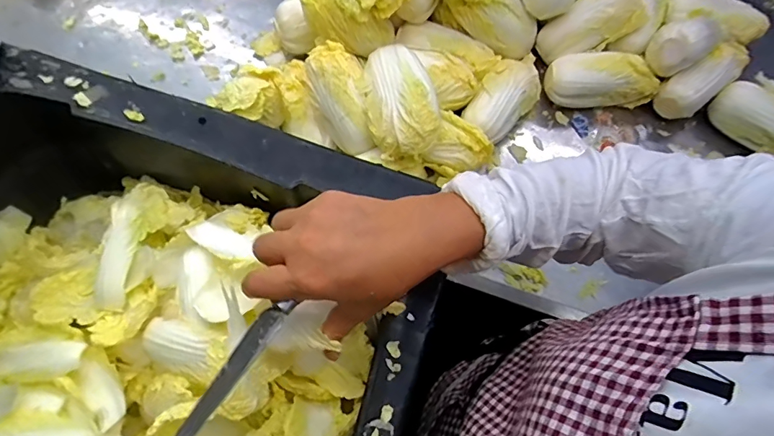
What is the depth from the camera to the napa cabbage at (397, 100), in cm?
54.4
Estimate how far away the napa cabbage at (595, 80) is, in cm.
63.2
